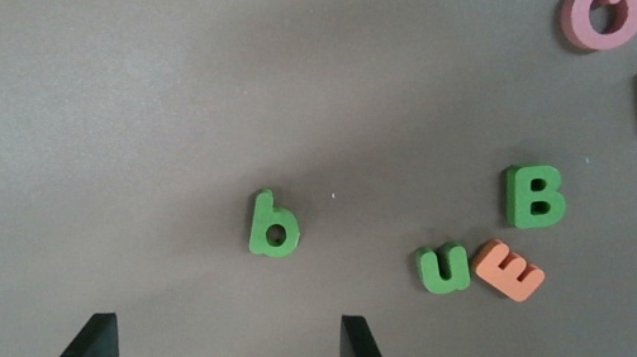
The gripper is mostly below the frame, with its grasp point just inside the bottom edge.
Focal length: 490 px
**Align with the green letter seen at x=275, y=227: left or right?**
right

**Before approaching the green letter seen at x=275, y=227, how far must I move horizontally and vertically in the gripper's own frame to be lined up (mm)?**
right 19, then up 23

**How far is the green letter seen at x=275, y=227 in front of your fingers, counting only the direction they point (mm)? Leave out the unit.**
90

